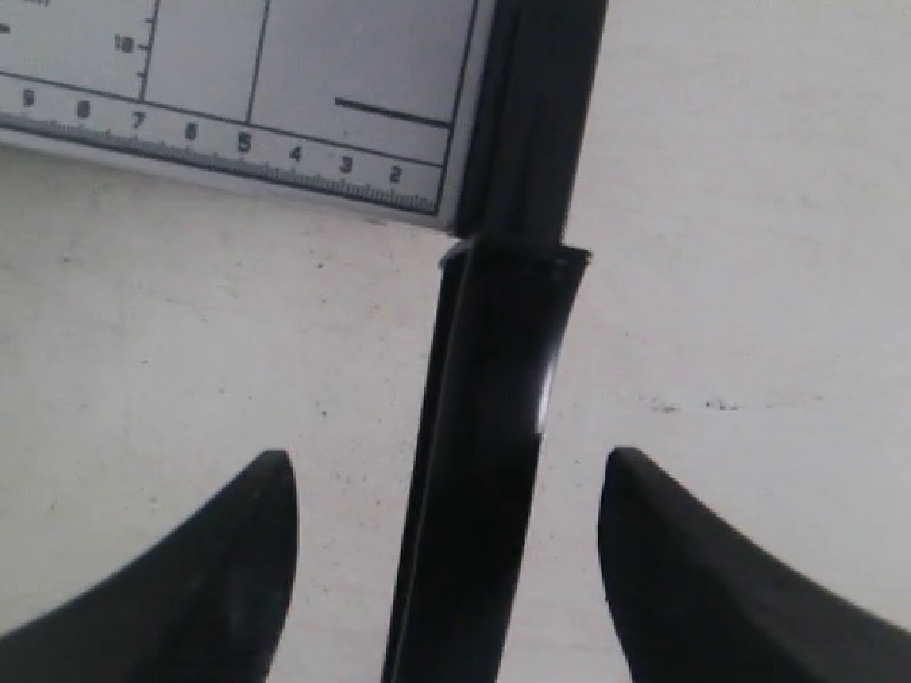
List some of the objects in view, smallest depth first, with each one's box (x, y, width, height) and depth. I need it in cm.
black plastic handle: [383, 238, 205, 445], 9.6 cm
white measuring ruler board: [0, 0, 495, 228], 14.1 cm

